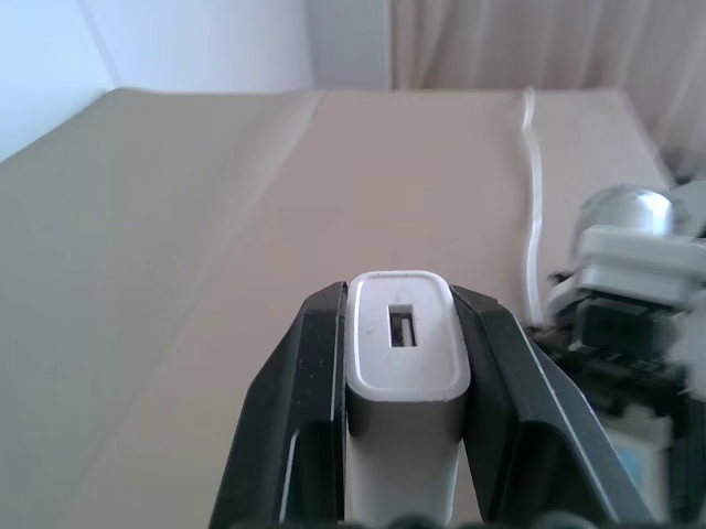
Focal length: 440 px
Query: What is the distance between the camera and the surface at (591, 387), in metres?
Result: 0.215 metres.
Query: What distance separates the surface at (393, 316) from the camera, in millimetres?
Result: 88 millimetres.
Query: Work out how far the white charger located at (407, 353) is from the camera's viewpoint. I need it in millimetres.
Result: 77 millimetres.
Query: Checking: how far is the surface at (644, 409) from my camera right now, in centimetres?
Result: 20.7 centimetres.
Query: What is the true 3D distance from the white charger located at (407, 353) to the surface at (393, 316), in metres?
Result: 0.012 metres.
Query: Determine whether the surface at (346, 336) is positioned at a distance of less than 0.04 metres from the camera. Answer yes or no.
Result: No.
